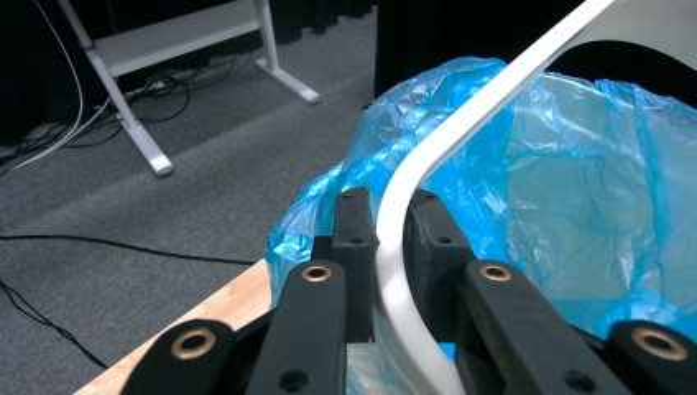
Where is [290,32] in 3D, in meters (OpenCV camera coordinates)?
(-0.353, -0.992, 2.119)

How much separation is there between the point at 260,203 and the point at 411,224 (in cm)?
127.3

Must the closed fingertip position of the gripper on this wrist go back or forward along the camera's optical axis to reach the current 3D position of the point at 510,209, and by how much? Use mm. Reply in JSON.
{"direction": "forward", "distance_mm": 116}

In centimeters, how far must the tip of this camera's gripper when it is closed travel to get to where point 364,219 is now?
2.3

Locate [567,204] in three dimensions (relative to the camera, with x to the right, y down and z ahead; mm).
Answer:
(131, 4, 214)

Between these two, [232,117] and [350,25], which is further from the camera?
[350,25]

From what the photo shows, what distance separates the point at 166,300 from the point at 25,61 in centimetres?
115.5

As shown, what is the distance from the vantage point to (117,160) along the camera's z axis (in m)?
1.459

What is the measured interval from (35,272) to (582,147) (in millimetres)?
1485

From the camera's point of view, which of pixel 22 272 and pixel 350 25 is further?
pixel 350 25

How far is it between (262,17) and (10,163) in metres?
1.226

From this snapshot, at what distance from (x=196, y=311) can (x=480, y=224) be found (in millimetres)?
358

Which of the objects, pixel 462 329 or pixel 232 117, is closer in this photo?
pixel 462 329

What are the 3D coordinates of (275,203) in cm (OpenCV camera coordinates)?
(-27.3, 1.7, 131.9)

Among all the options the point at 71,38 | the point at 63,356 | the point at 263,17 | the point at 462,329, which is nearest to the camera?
the point at 462,329

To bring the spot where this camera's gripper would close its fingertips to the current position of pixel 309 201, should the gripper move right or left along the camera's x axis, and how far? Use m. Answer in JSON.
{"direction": "left", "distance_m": 0.031}

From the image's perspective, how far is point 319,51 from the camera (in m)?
2.059

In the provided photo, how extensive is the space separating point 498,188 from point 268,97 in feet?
5.510

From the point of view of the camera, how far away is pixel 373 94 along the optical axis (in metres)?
1.785

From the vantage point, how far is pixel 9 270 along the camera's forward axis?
1.131m

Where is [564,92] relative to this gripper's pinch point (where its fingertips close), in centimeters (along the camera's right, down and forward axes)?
(11.0, -6.6, 8.3)

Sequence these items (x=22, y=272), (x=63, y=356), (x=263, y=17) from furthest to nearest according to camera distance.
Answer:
(x=263, y=17)
(x=22, y=272)
(x=63, y=356)

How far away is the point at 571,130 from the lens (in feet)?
0.654

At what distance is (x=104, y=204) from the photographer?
1.309 metres

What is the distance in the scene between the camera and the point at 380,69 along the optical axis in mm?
1514

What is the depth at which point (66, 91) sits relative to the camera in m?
1.512

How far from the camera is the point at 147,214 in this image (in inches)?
50.41
